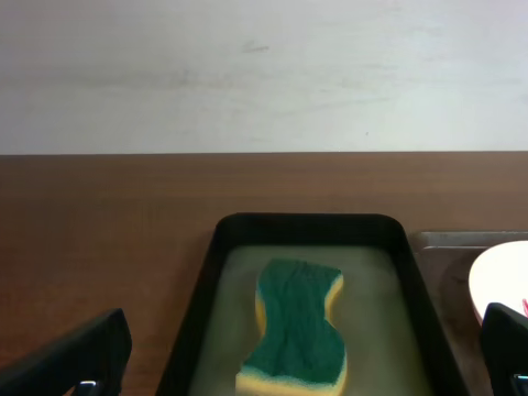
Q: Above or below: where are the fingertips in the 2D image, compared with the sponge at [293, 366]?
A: above
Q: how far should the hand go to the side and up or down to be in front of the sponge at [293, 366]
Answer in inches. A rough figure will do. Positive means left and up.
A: [0, -5]
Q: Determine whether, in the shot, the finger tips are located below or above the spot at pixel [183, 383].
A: above
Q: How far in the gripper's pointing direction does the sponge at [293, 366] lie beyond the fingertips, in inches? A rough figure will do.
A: 4
